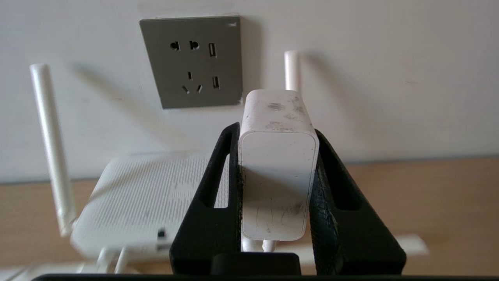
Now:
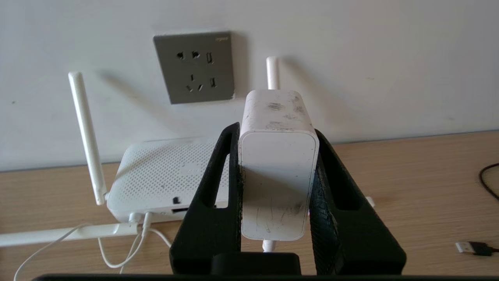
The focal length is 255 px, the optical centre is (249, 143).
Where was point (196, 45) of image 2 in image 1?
[195, 33]
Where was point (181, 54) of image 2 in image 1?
[175, 44]
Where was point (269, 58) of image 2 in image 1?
[287, 53]
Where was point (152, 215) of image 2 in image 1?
[129, 252]
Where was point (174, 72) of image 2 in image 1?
[166, 67]
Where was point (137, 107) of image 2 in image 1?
[121, 112]
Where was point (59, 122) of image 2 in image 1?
[24, 128]
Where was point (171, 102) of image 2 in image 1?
[163, 106]
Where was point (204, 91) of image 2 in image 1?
[204, 93]
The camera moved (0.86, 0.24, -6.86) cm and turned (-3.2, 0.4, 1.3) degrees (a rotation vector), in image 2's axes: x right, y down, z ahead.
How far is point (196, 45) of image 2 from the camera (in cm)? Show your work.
Same point in image 1: (195, 33)
Lens distortion: small
With the camera's turn undone = (195, 33) rotated by (3.2, -0.4, -1.3) degrees = (189, 17)
Shift in y = 17 - 45 = -28 px
Pixels from centre = 17 - 143 = -126 px
Depth = (focal length * move down - pixels from centre * move ahead) / shift = (255 * 0.24 - (-126) * (-6.86)) / (-28) = (61.2 - 864.36) / (-28) = -803.16 / (-28) = 28.7 cm
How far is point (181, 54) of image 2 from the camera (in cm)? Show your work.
Same point in image 1: (175, 44)
Lens distortion: small
With the camera's turn undone = (175, 44) rotated by (3.2, -0.4, -1.3) degrees = (169, 29)
Shift in y = 29 - 54 = -25 px
Pixels from centre = 29 - 143 = -114 px
Depth = (focal length * move down - pixels from centre * move ahead) / shift = (255 * 0.24 - (-114) * (-6.86)) / (-25) = (61.2 - 782.04) / (-25) = -720.84 / (-25) = 28.8 cm
